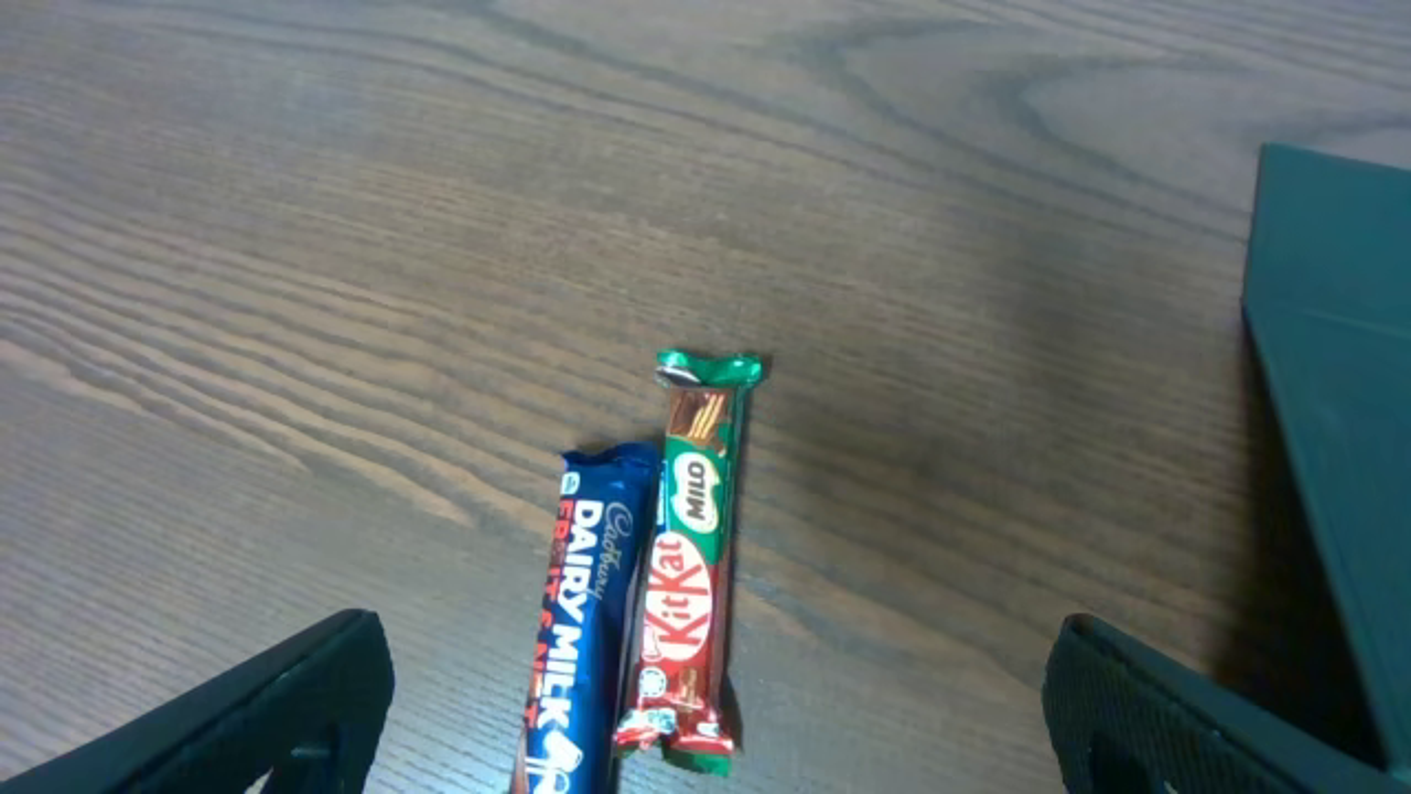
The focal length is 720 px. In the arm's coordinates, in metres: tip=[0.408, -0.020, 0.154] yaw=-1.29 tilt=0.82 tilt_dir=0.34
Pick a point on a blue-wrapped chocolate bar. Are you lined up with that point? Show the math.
Blue-wrapped chocolate bar: pixel (609, 477)
Going straight down, the gripper lands at: (735, 662)
Error right in the picture ≈ -0.043 m
Error up in the picture ≈ 0.060 m
Picture right, in the arm's axes = (cos(yaw), sin(yaw)) = (cos(-1.29), sin(-1.29)) = (0.277, -0.961)
Picture up, in the arm's axes = (-sin(yaw), cos(yaw)) = (0.961, 0.277)
Move = error right × picture right + error up × picture up = -0.043 × (0.277, -0.961) + 0.060 × (0.961, 0.277) = (0.046, 0.058) m
New position = tip + move = (0.408, -0.020) + (0.046, 0.058) = (0.454, 0.038) m
Distance to move = √(0.046² + 0.058²) = 0.074 m
Lined up (within 0.02 m)? 0.074 ≥ 0.02, so no
